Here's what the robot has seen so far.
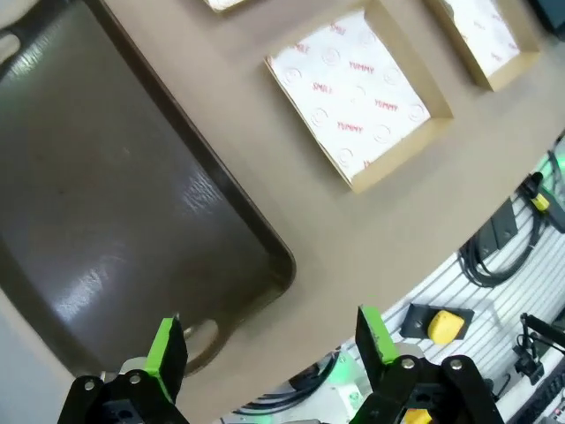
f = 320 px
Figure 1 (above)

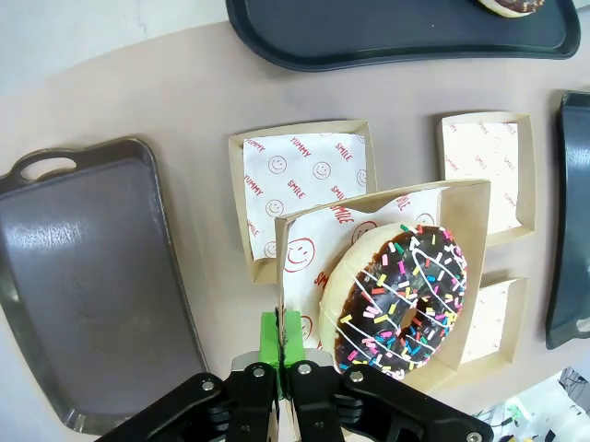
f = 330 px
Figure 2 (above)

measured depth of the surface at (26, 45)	0.274 meters
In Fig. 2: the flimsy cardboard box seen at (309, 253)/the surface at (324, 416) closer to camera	the surface at (324, 416)
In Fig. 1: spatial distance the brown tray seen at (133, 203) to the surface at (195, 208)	0.060 meters
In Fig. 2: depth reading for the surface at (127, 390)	0.377 meters
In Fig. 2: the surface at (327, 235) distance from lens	0.149 meters
